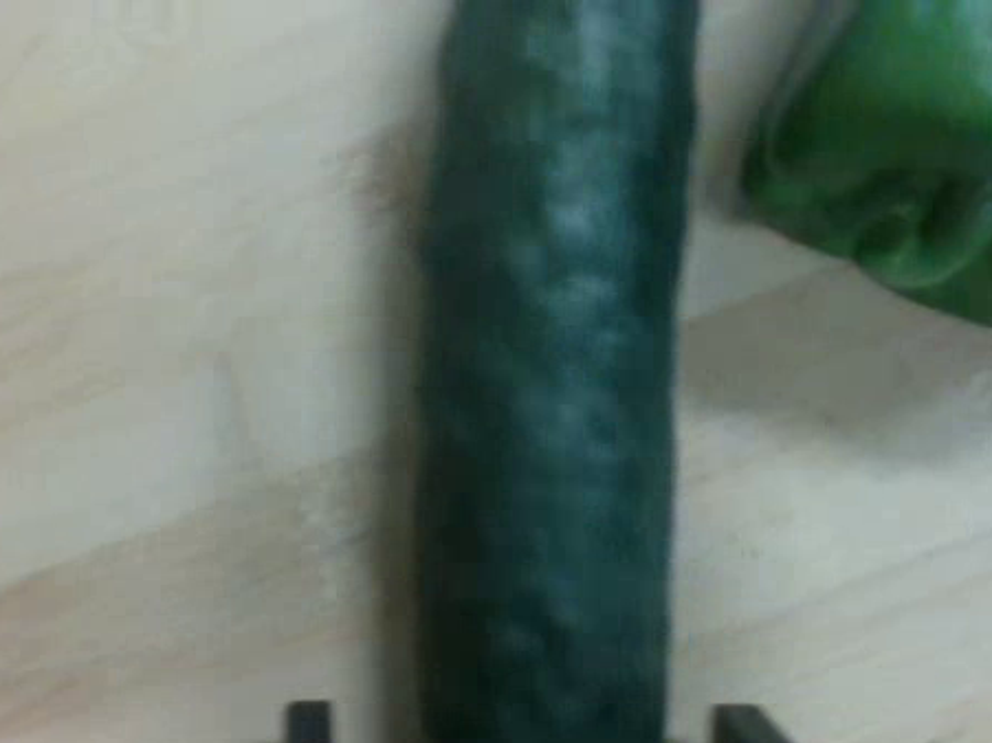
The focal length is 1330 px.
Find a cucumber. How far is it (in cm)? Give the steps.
Location: (555, 440)
Endpoints: (417, 476), (672, 487)
Size in the image = √((672 − 417)² + (487 − 476)²) = 255 px
Real size ≈ 3.6 cm
Distance from the camera = focal length × real size / size in the image = 1330 × 3.6 / 255 = 18.8 cm
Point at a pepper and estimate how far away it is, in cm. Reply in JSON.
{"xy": [896, 143], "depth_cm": 17.3}
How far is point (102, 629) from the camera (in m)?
0.221
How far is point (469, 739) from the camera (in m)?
0.188
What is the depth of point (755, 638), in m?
0.217
